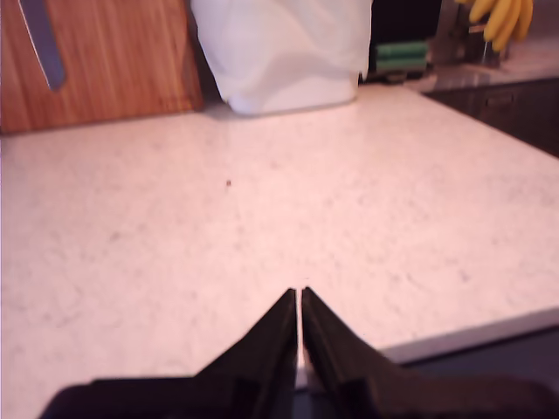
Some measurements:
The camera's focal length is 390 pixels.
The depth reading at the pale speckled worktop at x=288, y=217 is 12.9 inches.
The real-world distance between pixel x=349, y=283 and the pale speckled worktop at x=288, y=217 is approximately 3.6 inches.
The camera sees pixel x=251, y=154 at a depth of 17.7 inches.
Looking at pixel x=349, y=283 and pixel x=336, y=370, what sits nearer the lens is pixel x=336, y=370.
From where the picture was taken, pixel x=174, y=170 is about 16.5 inches away.
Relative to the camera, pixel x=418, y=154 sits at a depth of 16.9 inches.
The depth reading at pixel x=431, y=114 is 21.3 inches.
